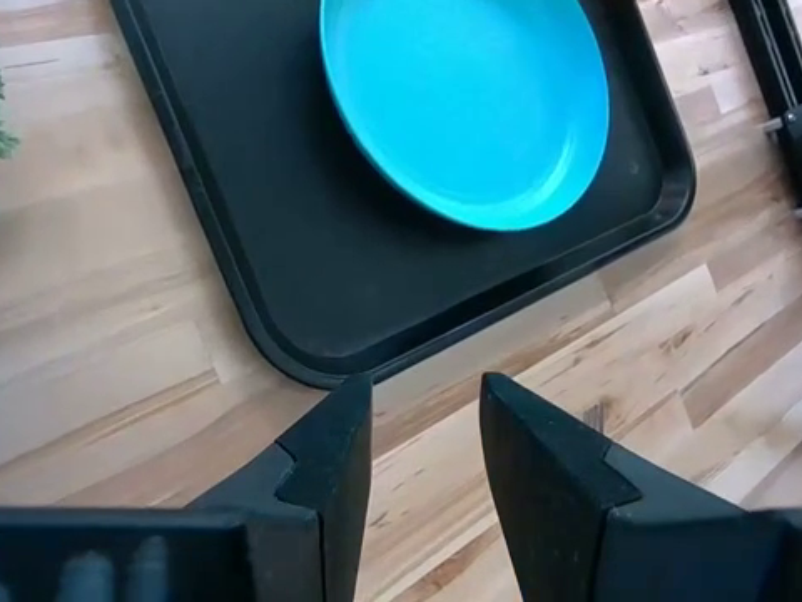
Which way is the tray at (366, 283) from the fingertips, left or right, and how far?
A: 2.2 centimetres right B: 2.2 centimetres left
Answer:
B: 2.2 centimetres left
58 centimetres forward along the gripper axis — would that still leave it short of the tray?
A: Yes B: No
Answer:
B: No
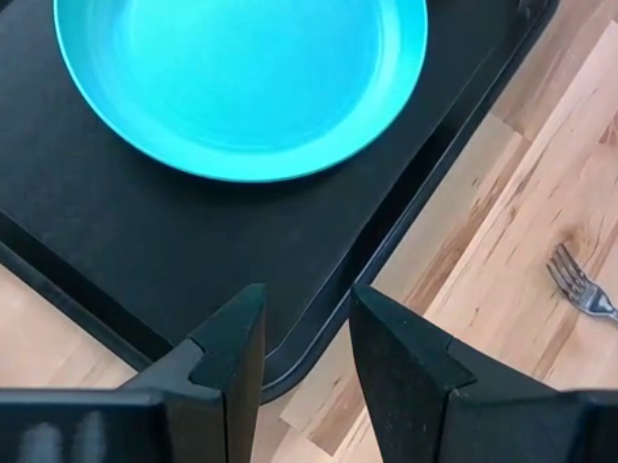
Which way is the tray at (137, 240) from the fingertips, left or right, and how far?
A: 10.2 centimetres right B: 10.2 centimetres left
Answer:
B: 10.2 centimetres left
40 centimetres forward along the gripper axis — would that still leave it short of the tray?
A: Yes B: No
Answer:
B: No
